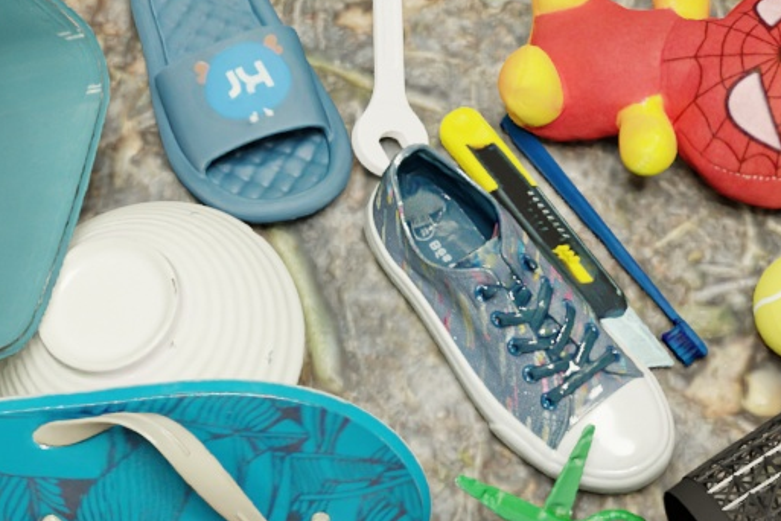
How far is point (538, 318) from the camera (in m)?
0.729
